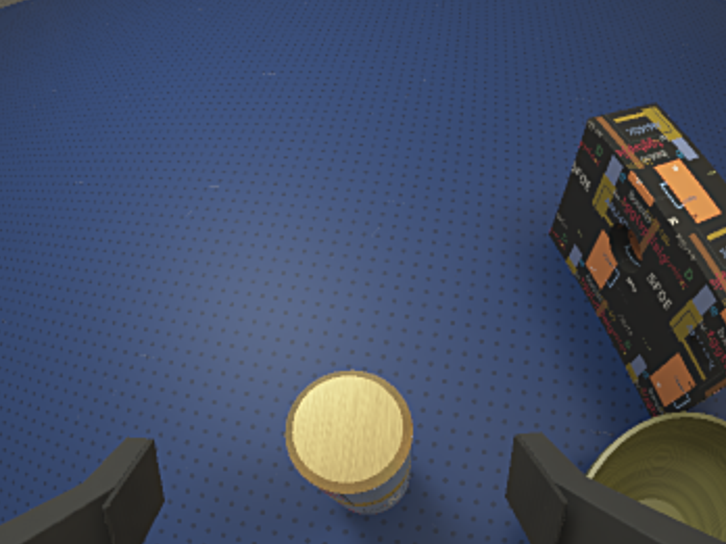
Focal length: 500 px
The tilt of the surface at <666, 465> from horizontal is 38 deg.
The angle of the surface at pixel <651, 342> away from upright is 0 deg.
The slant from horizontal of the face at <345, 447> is 0 deg.
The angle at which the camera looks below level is 58 deg.
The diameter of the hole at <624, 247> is 3.4 cm.
